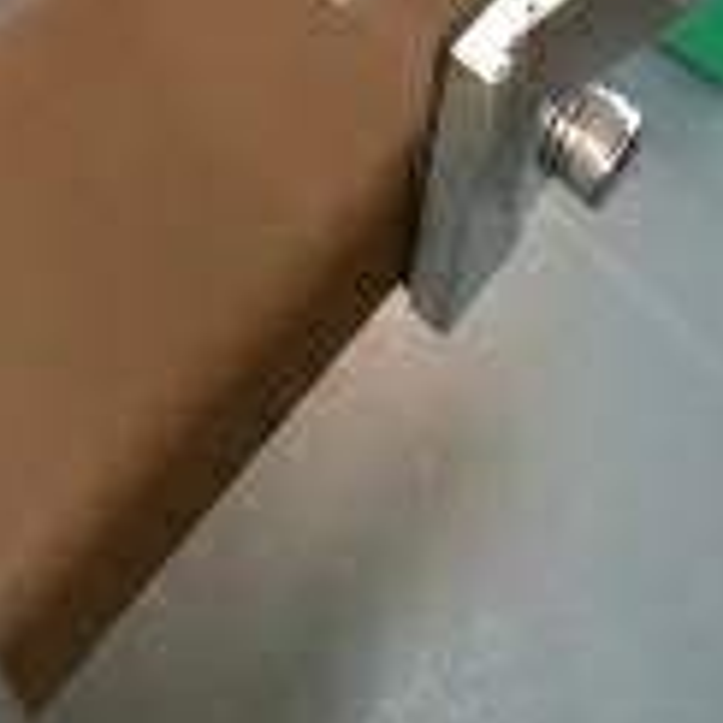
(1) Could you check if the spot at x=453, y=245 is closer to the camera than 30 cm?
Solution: yes
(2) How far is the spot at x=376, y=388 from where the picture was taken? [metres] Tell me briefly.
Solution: The spot at x=376, y=388 has a depth from the camera of 0.242 m.
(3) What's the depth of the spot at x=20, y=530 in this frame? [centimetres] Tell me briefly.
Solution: From where the picture was taken, the spot at x=20, y=530 is about 10.2 cm away.
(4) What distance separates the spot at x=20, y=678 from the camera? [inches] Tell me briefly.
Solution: The camera sees the spot at x=20, y=678 at a depth of 4.2 in.
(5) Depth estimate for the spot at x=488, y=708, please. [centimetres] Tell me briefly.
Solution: The spot at x=488, y=708 appears at a camera distance of 21.1 cm.
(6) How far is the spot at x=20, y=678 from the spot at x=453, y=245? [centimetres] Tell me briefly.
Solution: The spot at x=453, y=245 lies at a distance from the spot at x=20, y=678 of about 7.0 cm.
